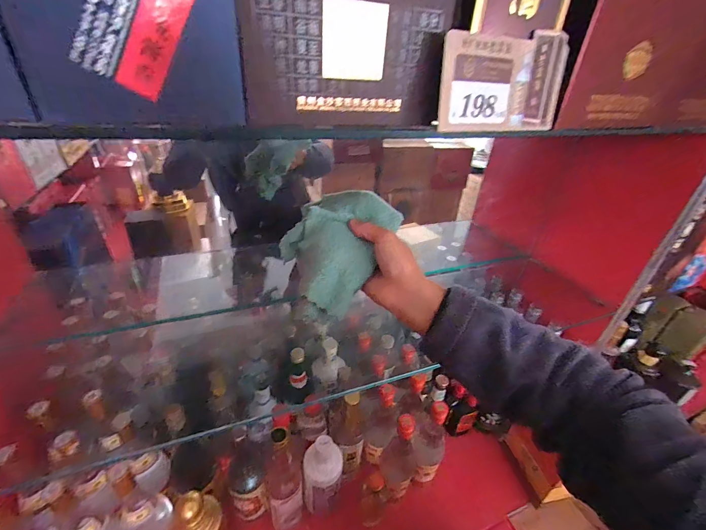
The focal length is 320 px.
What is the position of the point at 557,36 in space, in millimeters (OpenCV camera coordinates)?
(202, -225, 317)

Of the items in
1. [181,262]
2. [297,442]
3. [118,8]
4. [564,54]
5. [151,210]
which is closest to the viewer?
[118,8]

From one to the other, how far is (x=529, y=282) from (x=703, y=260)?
0.387 metres

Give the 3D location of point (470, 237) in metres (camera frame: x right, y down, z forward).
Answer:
(0.437, -0.100, 1.193)

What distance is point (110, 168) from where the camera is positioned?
1670 mm

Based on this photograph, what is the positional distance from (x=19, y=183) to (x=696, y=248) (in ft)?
6.122

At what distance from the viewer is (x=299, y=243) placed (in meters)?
0.378

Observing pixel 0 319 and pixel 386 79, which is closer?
pixel 386 79

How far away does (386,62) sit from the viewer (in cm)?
28.1

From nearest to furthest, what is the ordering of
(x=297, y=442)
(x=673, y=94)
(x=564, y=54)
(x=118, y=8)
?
(x=118, y=8), (x=564, y=54), (x=673, y=94), (x=297, y=442)

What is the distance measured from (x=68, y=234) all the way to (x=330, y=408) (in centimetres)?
123.0

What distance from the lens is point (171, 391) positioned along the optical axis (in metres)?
0.763

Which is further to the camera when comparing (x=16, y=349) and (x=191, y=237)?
(x=191, y=237)

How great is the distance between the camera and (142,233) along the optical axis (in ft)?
4.551

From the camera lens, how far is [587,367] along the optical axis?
0.935ft

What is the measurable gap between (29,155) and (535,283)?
1.665 meters

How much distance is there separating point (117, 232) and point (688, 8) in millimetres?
2112

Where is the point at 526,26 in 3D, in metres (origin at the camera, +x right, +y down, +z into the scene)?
(0.165, -0.226, 0.305)

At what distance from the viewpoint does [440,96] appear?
0.289 meters

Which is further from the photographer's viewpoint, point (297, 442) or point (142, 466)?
point (297, 442)

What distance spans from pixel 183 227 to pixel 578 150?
1.515 metres

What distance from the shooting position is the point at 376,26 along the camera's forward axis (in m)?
0.264

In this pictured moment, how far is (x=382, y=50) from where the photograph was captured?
27.5 cm
